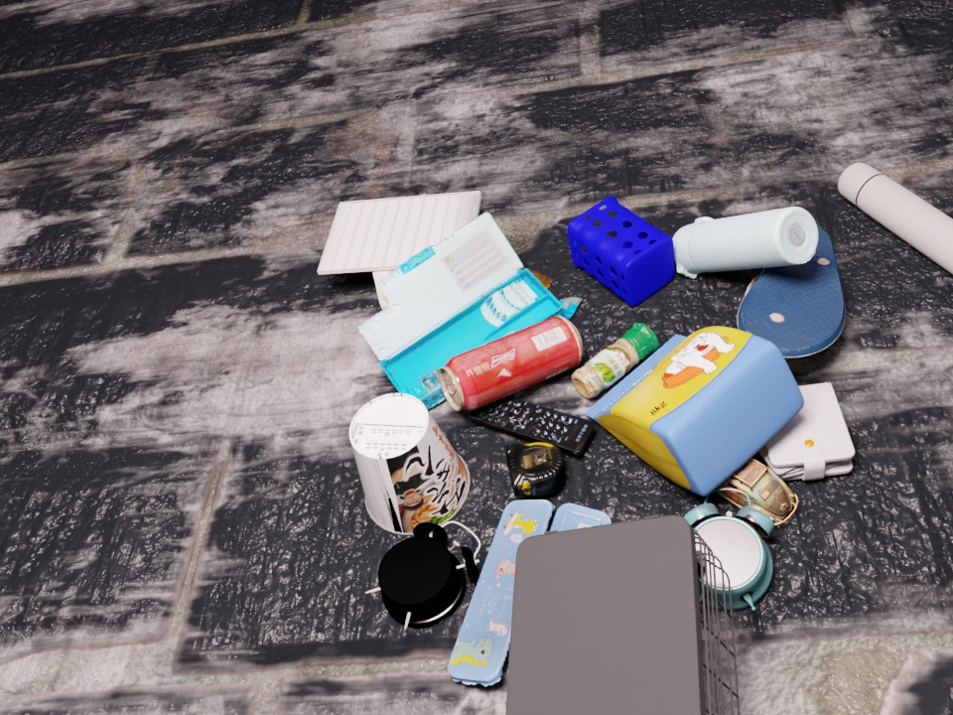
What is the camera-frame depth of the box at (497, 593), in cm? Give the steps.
Edges: (575, 504), (453, 681)
Real size across the view ~ 21.6 cm
Size in the image = sqrt((575 - 453)**2 + (681 - 504)**2) = 215 px
Focal length ~ 910 px
Depth = focal length * real size / size in the image = 910 * 21.6 / 215 = 91.4 cm
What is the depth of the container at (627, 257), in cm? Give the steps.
Edges: (576, 216), (667, 284)
Real size across the view ~ 14.6 cm
Size in the image = sqrt((667 - 576)**2 + (284 - 216)**2) = 114 px
Depth = focal length * real size / size in the image = 910 * 14.6 / 114 = 116.5 cm
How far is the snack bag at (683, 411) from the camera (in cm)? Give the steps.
Edges: (642, 460), (771, 342)
Real size across the view ~ 19.0 cm
Size in the image = sqrt((771 - 642)**2 + (460 - 342)**2) = 175 px
Depth = focal length * real size / size in the image = 910 * 19.0 / 175 = 98.8 cm
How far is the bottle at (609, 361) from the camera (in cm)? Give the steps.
Edges: (577, 391), (653, 331)
Real size across the view ~ 11.5 cm
Size in the image = sqrt((653 - 577)**2 + (391 - 331)**2) = 97 px
Depth = focal length * real size / size in the image = 910 * 11.5 / 97 = 107.9 cm
